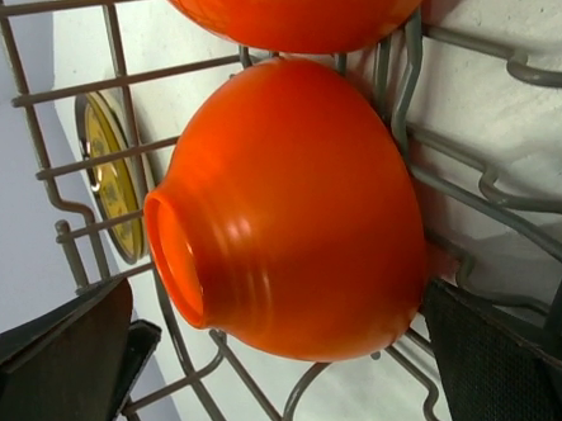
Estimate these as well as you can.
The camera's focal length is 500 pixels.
Q1. In the actual world, point x=94, y=67 is how far from point x=180, y=17? (in cm) No need to be exact.
A1. 22 cm

Q2. Would you say point x=94, y=67 or point x=60, y=365 is farther from the camera?
A2. Point x=94, y=67

Q3. Which is nearer to us in this shot, point x=301, y=75 or point x=330, y=382?
A3. Point x=301, y=75

Q4. What is the distance between the camera and point x=207, y=55? (in cm) No need to be exact.
A4. 25 cm

